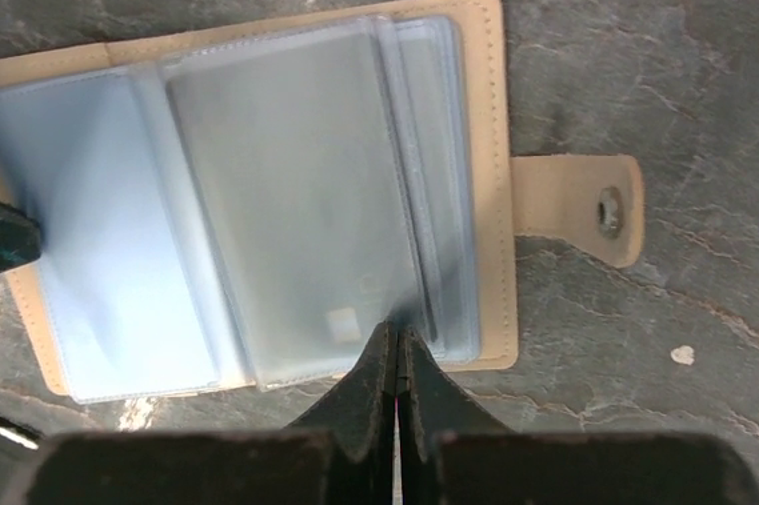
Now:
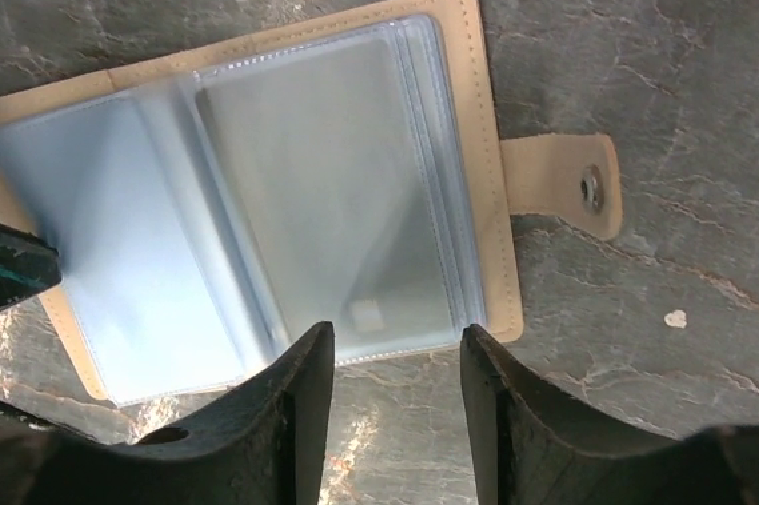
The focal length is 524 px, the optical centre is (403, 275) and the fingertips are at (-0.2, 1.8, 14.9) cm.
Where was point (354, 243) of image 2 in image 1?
[337, 249]
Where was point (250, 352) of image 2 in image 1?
[227, 358]
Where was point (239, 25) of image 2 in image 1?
[248, 16]
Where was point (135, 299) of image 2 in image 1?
[110, 291]
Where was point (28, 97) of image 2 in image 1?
[20, 64]
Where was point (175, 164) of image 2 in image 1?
[165, 149]
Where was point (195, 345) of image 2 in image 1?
[170, 347]
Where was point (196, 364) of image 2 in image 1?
[170, 368]
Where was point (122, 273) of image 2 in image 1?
[99, 261]
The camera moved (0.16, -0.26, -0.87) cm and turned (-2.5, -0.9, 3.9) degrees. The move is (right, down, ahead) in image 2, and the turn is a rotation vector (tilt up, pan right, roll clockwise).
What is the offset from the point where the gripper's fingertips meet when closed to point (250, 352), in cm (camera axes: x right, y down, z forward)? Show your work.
Match in image 1: (227, 358)
Lens distortion: small
Without the rotation = (227, 358) rotated by (2.5, 0.9, -3.9) degrees = (242, 346)
Shift in x = 242 - 250 = -8 px, too small to triangulate
Estimated depth ≈ 17.3 cm
Right of the camera = (x - centre x) · depth / focal length = (250 - 403) · 17.3 / 524 = -5.1 cm
Down from the camera = (y - centre y) · depth / focal length = (352 - 275) · 17.3 / 524 = 2.5 cm
Offset = (right, down, depth) - fingertips = (-5.1, 2.5, 17.3) - (-0.2, 1.8, 14.9) = (-4.9, 0.7, 2.4) cm
Would closing now pinch that exact spot? no
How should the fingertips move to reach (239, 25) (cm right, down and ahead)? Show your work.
Match in image 1: (248, 16)
Lens distortion: small
Without the rotation = (248, 16) rotated by (2.5, 0.9, -3.9) degrees = (235, -1)
Shift in y = -1 - 25 = -26 px
Pixels from centre = -1 - 275 = -276 px
Depth = (focal length · move down - pixels from centre · move ahead) / shift = (524 · (-0.26) - (-276) · (-0.87)) / (-26) = (-136.24 - 240.12) / (-26) = -376.36 / (-26) = 14.5 cm
Right of the camera = (x - centre x) · depth / focal length = (239 - 403) · 14.5 / 524 = -4.5 cm
Down from the camera = (y - centre y) · depth / focal length = (25 - 275) · 14.5 / 524 = -6.9 cm
Offset = (right, down, depth) - fingertips = (-4.5, -6.9, 14.5) - (-0.2, 1.8, 14.9) = (-4.3, -8.7, -0.4) cm
Would closing now pinch that exact spot? no
